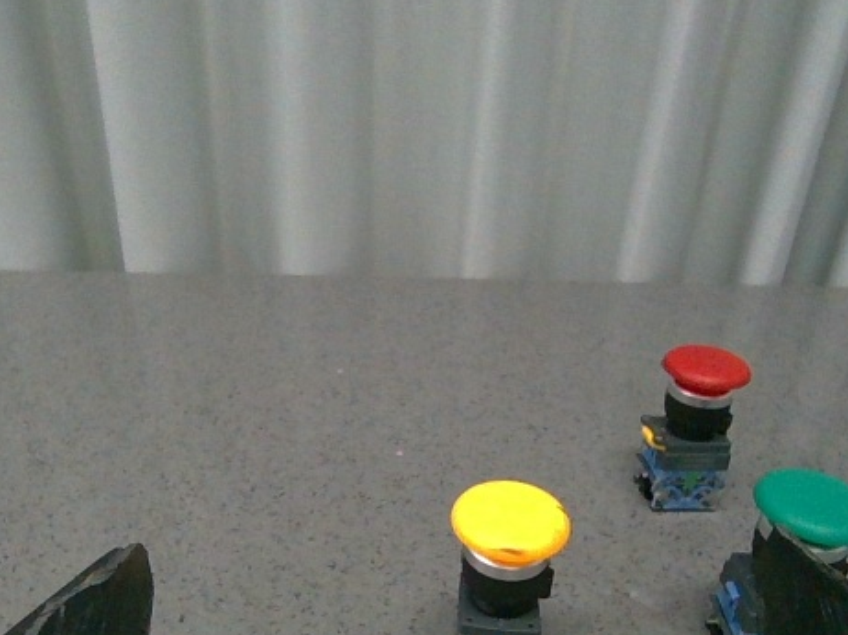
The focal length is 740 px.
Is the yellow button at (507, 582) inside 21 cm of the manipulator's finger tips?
Yes.

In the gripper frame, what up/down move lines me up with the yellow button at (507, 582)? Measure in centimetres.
10.2 cm down.

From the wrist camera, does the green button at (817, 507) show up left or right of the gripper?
Right.

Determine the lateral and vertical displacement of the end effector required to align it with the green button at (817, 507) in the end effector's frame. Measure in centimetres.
14.1 cm right, 8.6 cm down.

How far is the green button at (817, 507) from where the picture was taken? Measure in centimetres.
24.7 cm.

